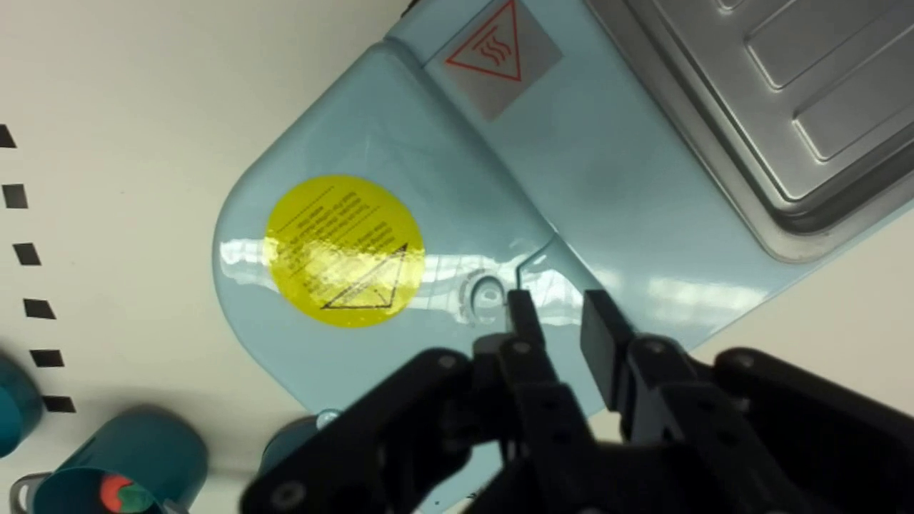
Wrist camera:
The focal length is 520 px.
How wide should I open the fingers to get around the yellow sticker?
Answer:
65 millimeters
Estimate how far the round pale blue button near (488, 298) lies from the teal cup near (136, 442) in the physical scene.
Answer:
420 millimeters
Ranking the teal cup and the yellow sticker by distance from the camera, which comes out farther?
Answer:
the teal cup
